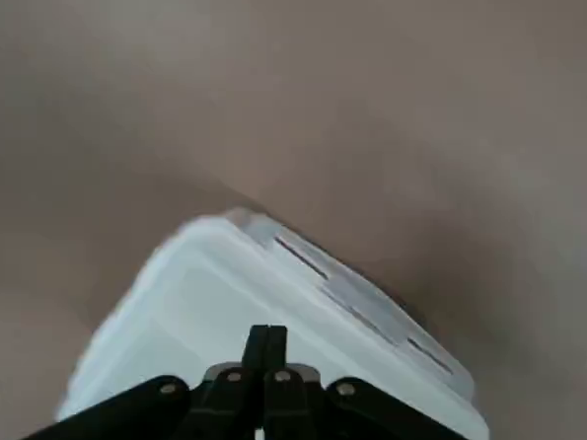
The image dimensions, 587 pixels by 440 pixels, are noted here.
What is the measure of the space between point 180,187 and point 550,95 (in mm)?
298

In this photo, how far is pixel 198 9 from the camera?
0.288 m

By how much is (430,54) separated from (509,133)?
8.7 centimetres

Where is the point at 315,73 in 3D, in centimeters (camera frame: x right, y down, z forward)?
(1.7, -11.2, 29.4)

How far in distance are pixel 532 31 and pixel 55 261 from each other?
423 millimetres

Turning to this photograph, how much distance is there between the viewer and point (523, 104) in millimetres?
294

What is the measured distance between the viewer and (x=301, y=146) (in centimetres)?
30.3

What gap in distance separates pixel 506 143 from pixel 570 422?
0.256m

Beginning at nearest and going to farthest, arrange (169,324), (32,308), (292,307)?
(292,307) < (169,324) < (32,308)

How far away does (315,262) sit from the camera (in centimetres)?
21.8

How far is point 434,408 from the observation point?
21.3 centimetres

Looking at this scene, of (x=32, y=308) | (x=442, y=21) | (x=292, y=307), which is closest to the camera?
(x=292, y=307)

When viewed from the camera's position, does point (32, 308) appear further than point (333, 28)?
Yes

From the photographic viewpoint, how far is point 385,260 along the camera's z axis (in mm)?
317

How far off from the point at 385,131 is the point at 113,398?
260 millimetres

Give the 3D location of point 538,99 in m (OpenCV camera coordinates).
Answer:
(0.188, -0.093, 0.293)

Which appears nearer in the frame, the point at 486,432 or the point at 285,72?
the point at 486,432

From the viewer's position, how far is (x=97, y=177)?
31.2cm

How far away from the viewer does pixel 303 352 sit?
0.653 ft

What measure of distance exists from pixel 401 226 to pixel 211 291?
6.72 inches

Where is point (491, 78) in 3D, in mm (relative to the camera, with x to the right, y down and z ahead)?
(151, -108, 291)

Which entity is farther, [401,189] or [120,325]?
[401,189]

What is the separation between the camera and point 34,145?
12.15 inches
